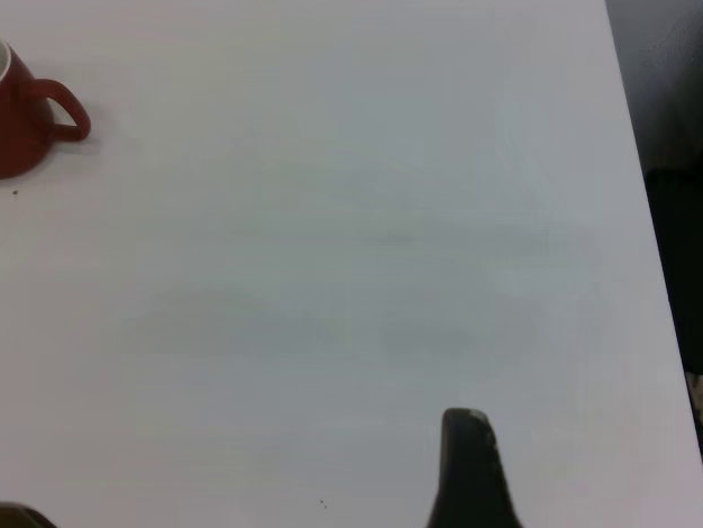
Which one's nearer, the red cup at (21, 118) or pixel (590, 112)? red cup at (21, 118)
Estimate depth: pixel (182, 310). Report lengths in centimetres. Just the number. 51.7
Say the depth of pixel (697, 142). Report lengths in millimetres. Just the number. 1139
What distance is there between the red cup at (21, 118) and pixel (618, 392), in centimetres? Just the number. 49.0
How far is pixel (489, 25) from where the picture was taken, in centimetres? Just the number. 66.5
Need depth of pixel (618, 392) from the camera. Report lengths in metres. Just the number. 0.489
